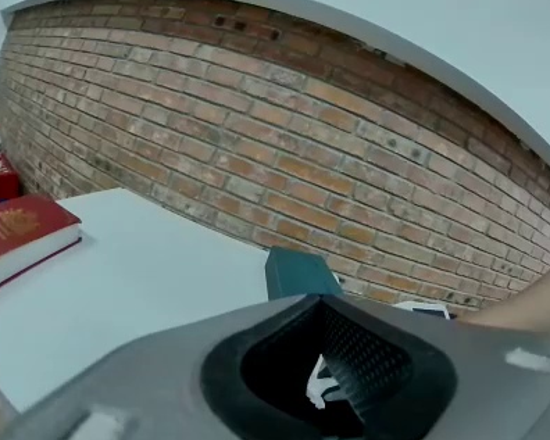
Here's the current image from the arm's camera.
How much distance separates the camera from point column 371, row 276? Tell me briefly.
About 0.639 metres from the camera.

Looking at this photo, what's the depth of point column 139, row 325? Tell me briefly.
Maybe 0.297 metres.

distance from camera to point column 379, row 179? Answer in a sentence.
The depth is 0.552 metres.

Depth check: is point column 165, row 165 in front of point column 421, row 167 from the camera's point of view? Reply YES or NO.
NO

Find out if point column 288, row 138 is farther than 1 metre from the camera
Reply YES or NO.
NO

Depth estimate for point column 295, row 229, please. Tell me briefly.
Estimated at 0.635 metres.

